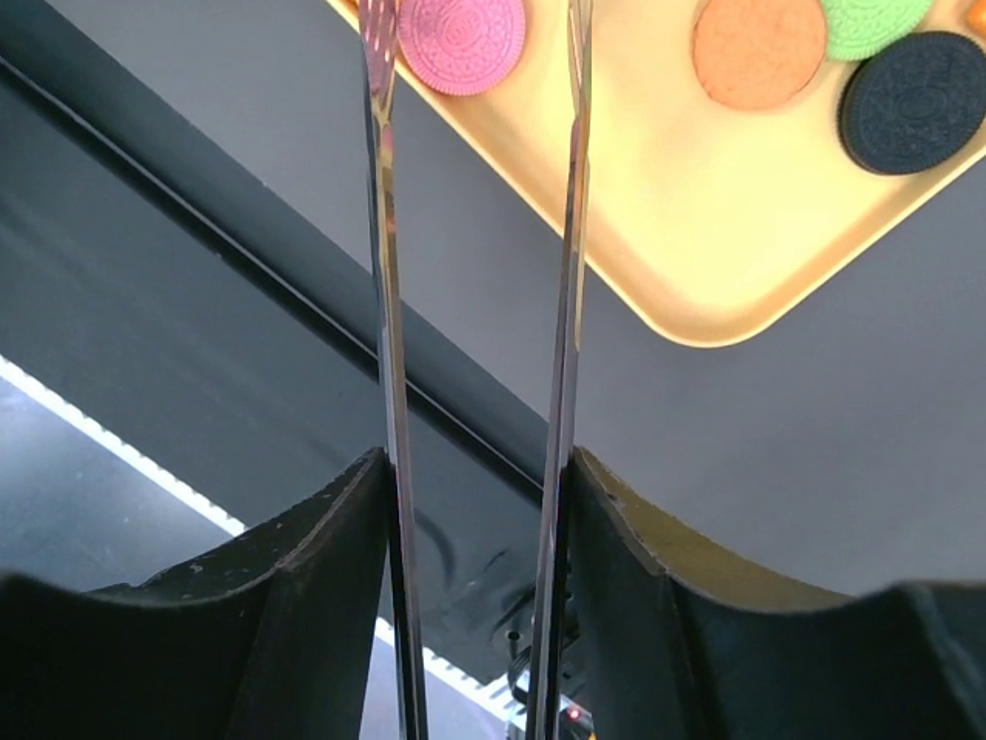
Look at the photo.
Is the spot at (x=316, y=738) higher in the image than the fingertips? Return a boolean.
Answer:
False.
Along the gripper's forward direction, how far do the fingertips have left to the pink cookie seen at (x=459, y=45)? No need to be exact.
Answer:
14 cm more.
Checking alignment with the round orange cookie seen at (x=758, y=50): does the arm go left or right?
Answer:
Should be right.
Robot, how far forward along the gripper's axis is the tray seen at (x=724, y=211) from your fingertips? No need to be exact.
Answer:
About 12 cm along the axis.
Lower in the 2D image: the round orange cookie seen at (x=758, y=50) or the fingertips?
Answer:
In the 2D image, the fingertips appear lower than the round orange cookie seen at (x=758, y=50).
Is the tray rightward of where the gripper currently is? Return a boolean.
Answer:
True
